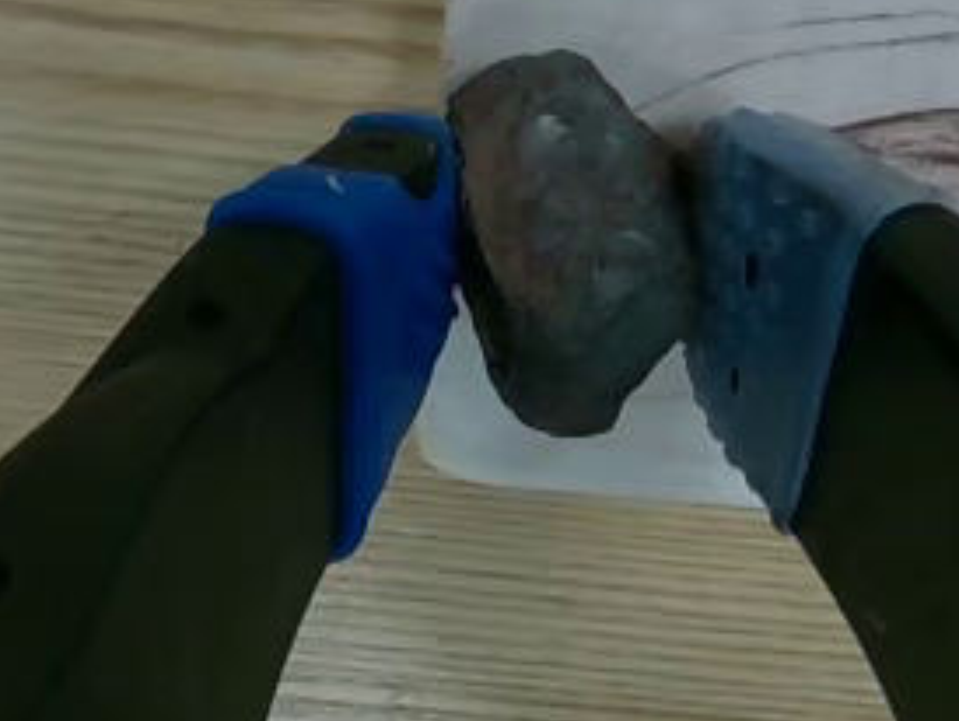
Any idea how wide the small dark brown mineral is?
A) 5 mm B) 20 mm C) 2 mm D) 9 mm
B
